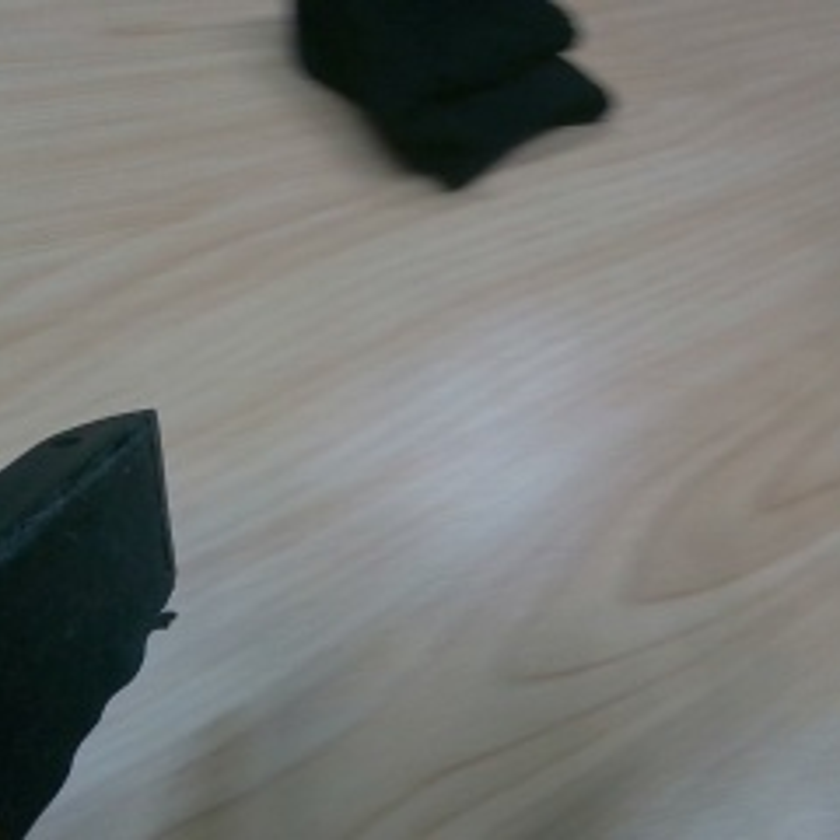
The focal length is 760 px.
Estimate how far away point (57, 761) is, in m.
0.069
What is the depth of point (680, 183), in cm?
23.2
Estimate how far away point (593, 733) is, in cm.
12.1
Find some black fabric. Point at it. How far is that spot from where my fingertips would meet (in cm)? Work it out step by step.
Where the fingertips would meet: pixel (520, 471), depth ≈ 11.4 cm
Black fabric: pixel (453, 71), depth ≈ 20.9 cm
Forward = object depth − fingertip depth = 20.9 − 11.4 = 9.5 cm
Right of the fingertips ≈ -1.0 cm
Down from the fingertips ≈ -10.4 cm
Straight-line distance = √(forward² + right² + down²) = √(9.5² + (-1.0)² + (-10.4)²) = 14.1 cm
